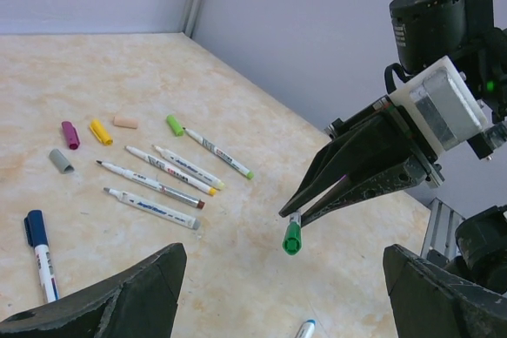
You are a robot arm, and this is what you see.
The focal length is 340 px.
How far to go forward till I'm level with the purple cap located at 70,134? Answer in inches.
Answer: about 9.7 inches
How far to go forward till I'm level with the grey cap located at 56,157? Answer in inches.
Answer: about 7.9 inches
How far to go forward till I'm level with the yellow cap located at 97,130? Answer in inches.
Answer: about 10.7 inches
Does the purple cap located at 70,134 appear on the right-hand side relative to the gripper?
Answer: no
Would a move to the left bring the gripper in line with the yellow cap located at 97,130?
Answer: yes
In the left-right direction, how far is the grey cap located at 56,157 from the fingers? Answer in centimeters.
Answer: 25.4 centimeters left
